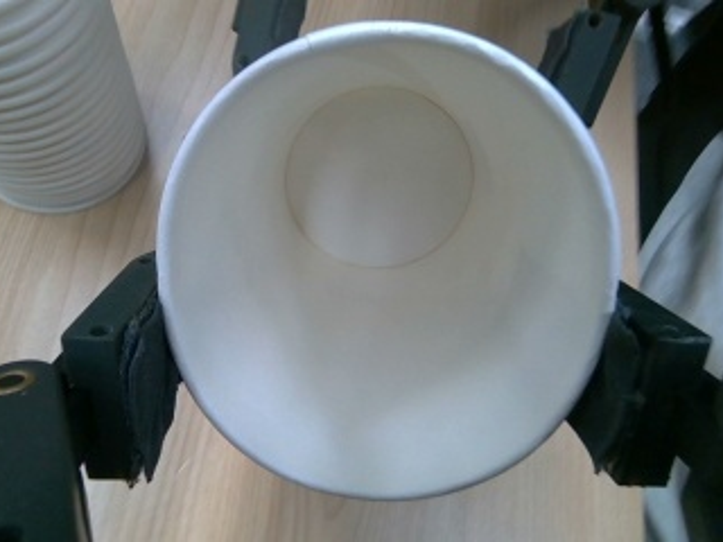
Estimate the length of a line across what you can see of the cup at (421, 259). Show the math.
Actual size: about 7.0 cm
Edge pixels: (157, 259), (620, 259)
Size in the image = 620 - 157 = 463 px
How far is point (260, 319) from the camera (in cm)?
9.8
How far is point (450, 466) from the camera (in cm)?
8.4
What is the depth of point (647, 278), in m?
0.254
